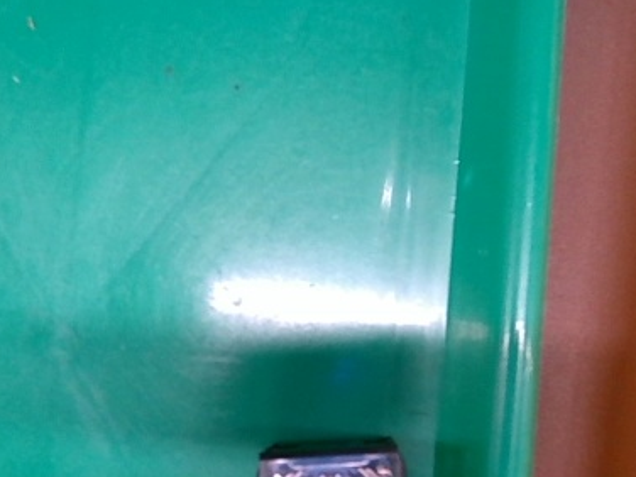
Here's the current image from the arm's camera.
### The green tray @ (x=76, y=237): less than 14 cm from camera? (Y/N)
N.

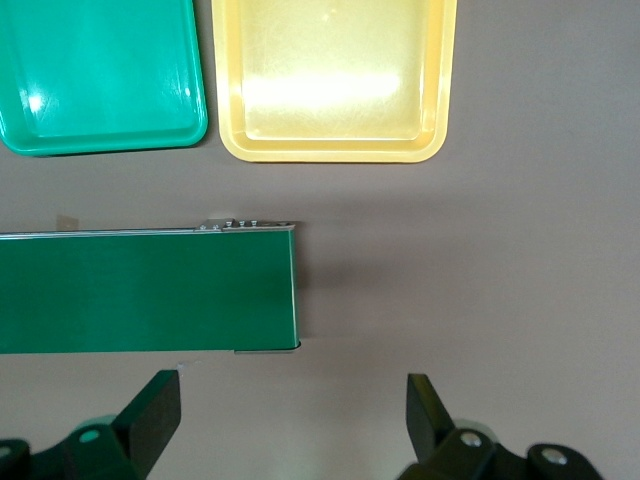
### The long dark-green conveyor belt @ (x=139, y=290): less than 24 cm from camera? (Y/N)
N.

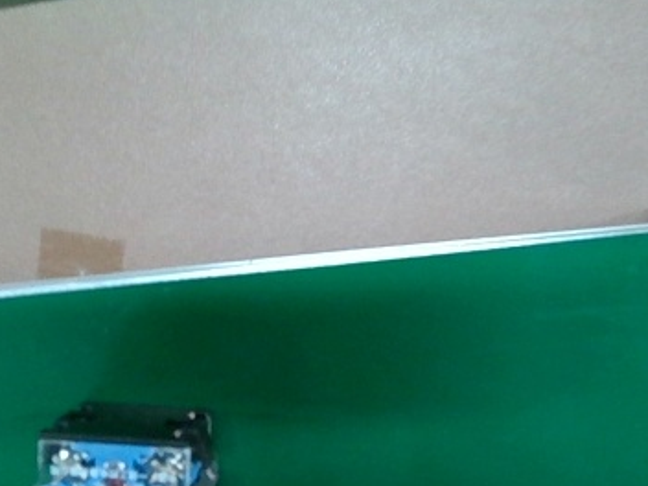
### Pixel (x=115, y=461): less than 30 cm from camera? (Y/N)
Y.

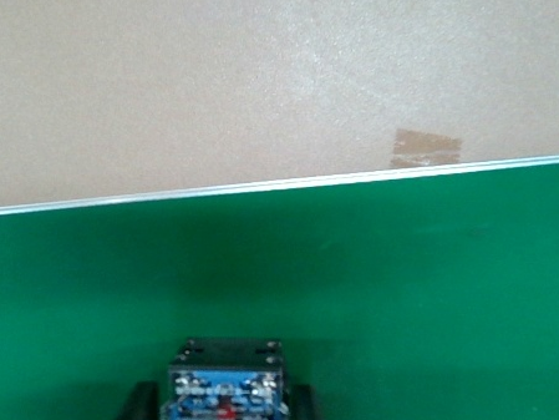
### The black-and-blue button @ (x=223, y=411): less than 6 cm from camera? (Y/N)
N.

